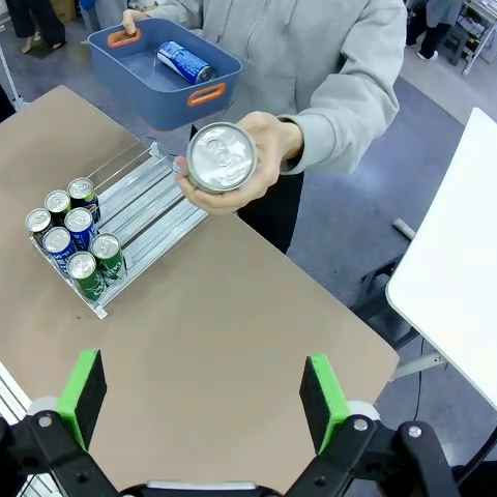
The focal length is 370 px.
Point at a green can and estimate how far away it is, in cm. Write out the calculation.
Location: (223, 158)
Edge pixels: (186, 160), (256, 155)
Size in the image = √((256 - 186)² + (160 - 155)²) = 70 px
Actual size ≈ 6.9 cm
Depth = focal length × actual size / size in the image = 370 × 6.9 / 70 = 36.5 cm
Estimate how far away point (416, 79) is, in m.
2.65
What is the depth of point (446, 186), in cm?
96.1
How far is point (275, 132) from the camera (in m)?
0.40
